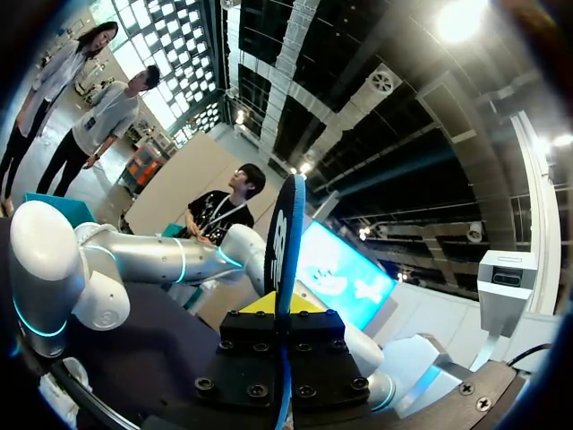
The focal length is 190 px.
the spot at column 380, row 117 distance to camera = 3.59m
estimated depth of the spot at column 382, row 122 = 3.62m
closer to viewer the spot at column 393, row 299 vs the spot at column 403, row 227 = the spot at column 393, row 299
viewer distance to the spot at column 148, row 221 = 2.07m
